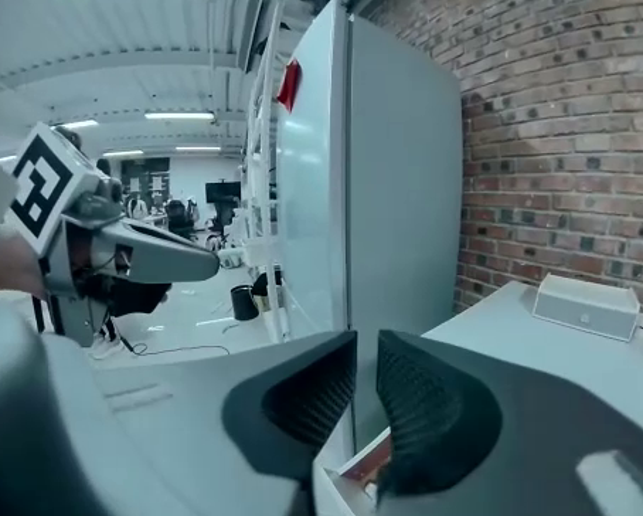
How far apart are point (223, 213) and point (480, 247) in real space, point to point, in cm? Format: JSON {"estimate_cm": 435.3}
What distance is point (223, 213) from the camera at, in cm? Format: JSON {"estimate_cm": 409.9}
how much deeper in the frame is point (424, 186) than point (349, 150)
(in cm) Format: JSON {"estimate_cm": 12.1}
